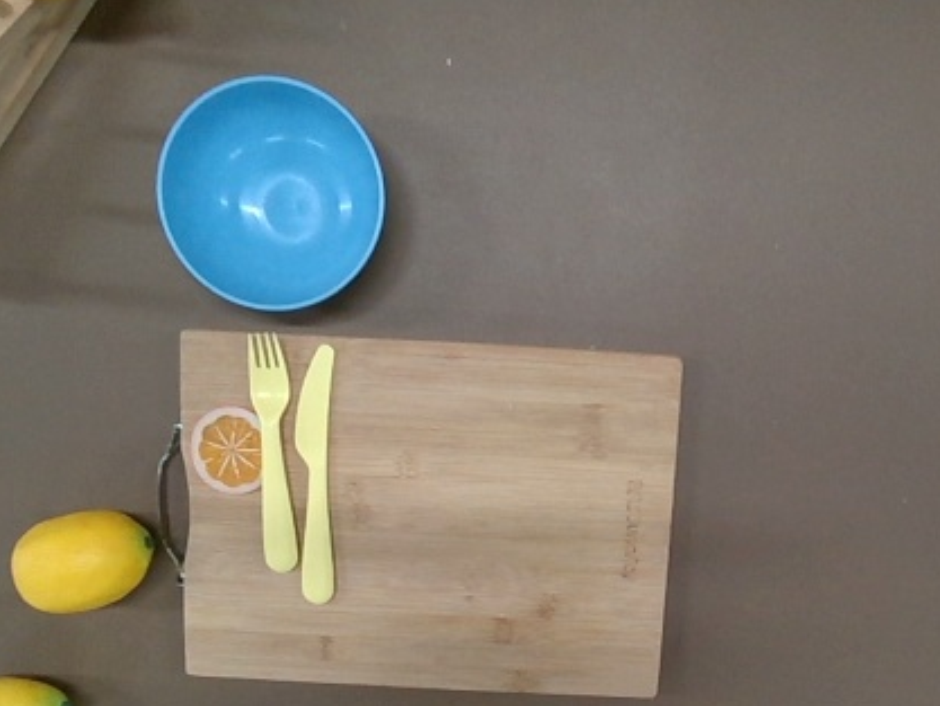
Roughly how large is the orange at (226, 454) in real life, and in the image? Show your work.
Real span ≈ 5.7 cm
Edges: (226, 407), (226, 492)
Span in the image = 492 - 407 = 85 px
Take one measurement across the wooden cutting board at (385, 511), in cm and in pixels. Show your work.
Real span ≈ 32.4 cm
Edges: (191, 501), (670, 528)
Span in the image = √((670 - 191)² + (528 - 501)²) = 480 px
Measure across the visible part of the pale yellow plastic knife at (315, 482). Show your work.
Real span ≈ 17.0 cm
Edges: (315, 350), (315, 603)
Span in the image = 603 - 350 = 253 px
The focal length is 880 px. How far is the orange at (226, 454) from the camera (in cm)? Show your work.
Distance from the camera = focal length · real span / span in the image = 880 · 5.7 / 85 = 59.0 cm
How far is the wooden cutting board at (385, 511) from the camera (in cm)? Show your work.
Distance from the camera = focal length · real span / span in the image = 880 · 32.4 / 480 = 59.4 cm
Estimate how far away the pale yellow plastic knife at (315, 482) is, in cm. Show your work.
Distance from the camera = focal length · real span / span in the image = 880 · 17.0 / 253 = 59.1 cm
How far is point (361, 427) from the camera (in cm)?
58.0
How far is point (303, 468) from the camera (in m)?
0.581
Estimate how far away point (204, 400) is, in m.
0.575
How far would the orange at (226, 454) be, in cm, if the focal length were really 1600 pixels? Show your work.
Distance from the camera = focal length · real span / span in the image = 1600 · 5.7 / 85 = 107.3 cm
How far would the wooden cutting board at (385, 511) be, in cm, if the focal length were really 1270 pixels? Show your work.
Distance from the camera = focal length · real span / span in the image = 1270 · 32.4 / 480 = 85.7 cm
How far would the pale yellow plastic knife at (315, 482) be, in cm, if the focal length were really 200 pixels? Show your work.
Distance from the camera = focal length · real span / span in the image = 200 · 17.0 / 253 = 13.4 cm
